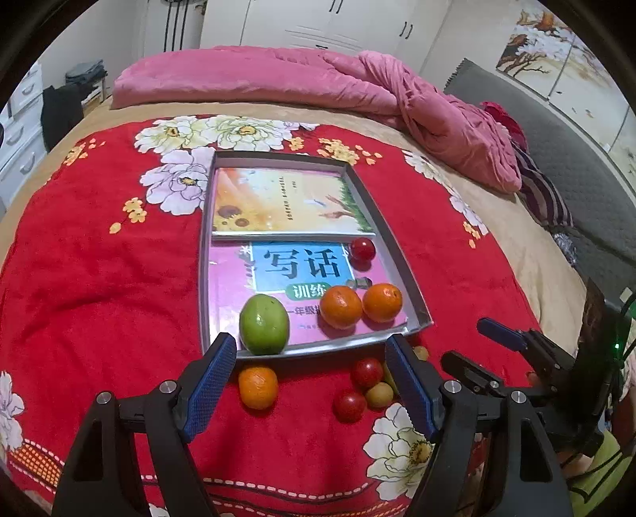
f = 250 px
(1) If this scene were split into depth-ordered layers for compositing, would the layer for the sunflower book sit above the layer for the red tomato @ 349,404?
(A) yes
(B) no
Solution: B
(2) Would the sunflower book need a longer hook than the red tomato @ 349,404 to pull it in to the camera?
(A) yes
(B) no
Solution: A
